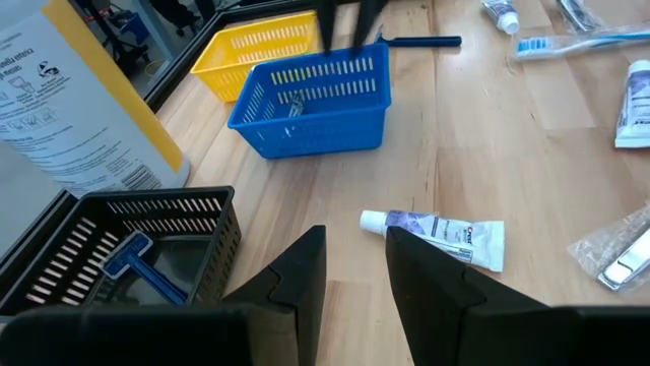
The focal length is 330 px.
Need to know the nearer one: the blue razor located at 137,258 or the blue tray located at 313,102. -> blue razor
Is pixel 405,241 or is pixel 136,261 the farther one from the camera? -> pixel 136,261
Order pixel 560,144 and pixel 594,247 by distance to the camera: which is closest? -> pixel 594,247
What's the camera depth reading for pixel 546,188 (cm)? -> 25.4
